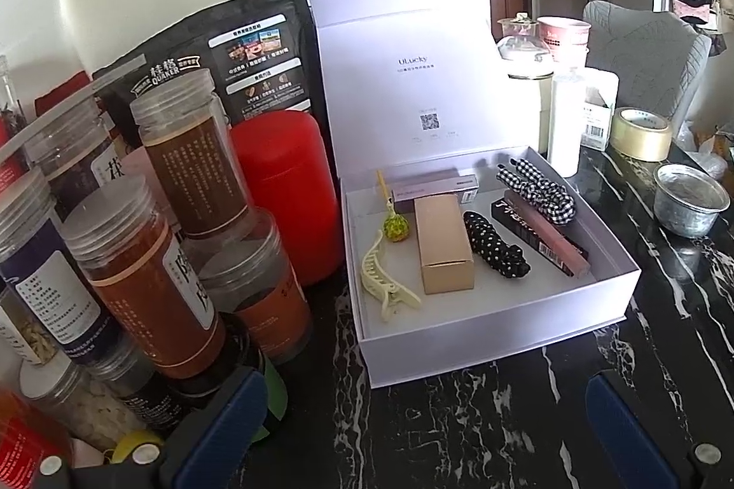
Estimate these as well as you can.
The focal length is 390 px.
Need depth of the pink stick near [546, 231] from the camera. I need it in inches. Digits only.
13.9
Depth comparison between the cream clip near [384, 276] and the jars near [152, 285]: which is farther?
cream clip
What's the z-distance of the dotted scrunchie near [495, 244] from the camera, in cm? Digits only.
34.9
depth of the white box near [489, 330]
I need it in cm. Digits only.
27.1
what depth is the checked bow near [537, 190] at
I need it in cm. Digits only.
38.0
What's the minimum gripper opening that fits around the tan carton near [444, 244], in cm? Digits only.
4.3
